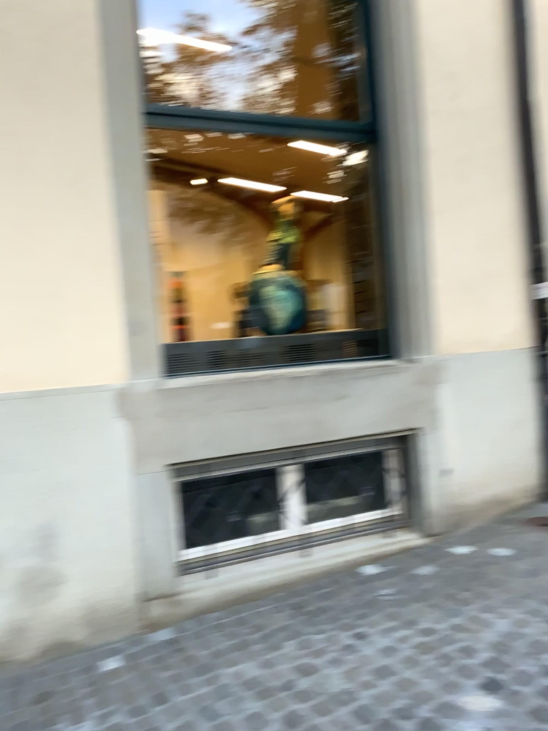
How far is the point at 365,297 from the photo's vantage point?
3.81 metres

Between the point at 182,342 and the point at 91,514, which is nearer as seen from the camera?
the point at 91,514

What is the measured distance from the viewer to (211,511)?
3.03 m

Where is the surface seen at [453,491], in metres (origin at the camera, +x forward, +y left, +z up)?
(3.48, -1.03, -0.76)

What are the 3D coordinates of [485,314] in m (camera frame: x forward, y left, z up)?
(3.59, -1.25, 0.26)

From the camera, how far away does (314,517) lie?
11.0 ft

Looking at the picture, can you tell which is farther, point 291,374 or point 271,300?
point 271,300

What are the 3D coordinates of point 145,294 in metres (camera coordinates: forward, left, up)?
(2.89, 0.60, 0.30)

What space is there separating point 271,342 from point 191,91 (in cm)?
137

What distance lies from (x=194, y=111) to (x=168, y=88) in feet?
0.54

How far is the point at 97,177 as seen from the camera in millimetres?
2801

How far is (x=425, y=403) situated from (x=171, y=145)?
1.91 meters

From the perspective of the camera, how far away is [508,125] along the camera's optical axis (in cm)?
370

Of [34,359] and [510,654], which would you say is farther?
[34,359]

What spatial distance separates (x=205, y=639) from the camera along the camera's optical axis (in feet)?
8.88

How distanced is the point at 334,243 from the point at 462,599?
2093 mm

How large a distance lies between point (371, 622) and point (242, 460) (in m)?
0.95

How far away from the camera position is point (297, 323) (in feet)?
11.9

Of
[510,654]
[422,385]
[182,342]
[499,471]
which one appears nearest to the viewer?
[510,654]

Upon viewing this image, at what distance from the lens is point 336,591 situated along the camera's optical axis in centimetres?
302

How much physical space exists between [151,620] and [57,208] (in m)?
1.94

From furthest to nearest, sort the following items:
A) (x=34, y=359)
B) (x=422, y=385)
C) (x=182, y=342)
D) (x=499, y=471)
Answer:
1. (x=499, y=471)
2. (x=422, y=385)
3. (x=182, y=342)
4. (x=34, y=359)

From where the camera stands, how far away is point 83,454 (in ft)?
9.07
